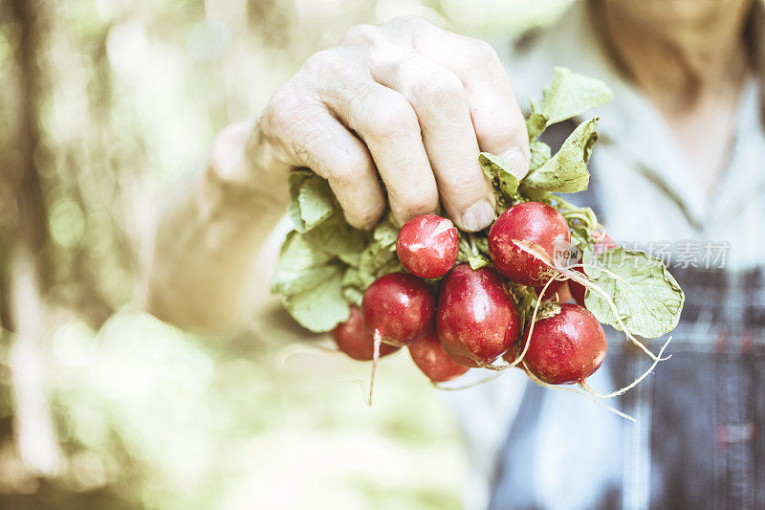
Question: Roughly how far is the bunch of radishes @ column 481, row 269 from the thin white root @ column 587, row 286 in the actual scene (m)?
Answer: 0.04 m.

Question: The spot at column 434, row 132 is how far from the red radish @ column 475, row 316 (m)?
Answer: 0.07 m.

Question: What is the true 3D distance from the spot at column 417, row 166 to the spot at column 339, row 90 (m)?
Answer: 0.05 m.

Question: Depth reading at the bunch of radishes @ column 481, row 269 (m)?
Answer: 0.30 m.

